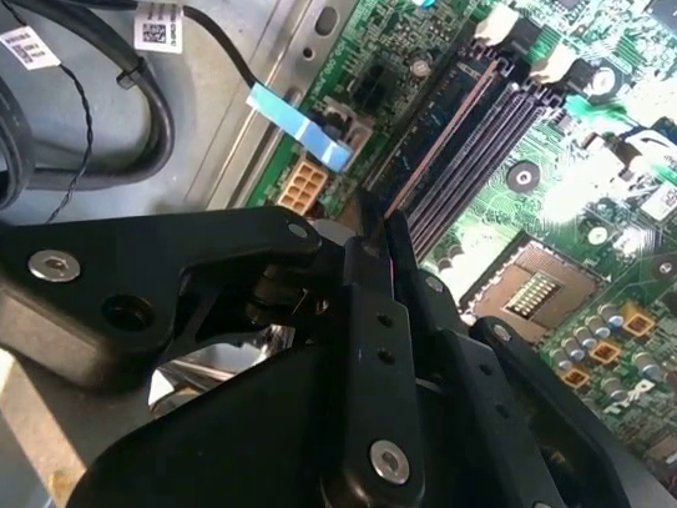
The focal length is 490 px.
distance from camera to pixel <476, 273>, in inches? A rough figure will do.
8 inches
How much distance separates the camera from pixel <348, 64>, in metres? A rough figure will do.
0.15 metres
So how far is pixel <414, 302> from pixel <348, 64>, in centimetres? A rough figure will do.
8 centimetres
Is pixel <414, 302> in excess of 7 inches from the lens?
no
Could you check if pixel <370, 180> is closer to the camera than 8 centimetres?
no
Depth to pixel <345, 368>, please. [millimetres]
77 millimetres
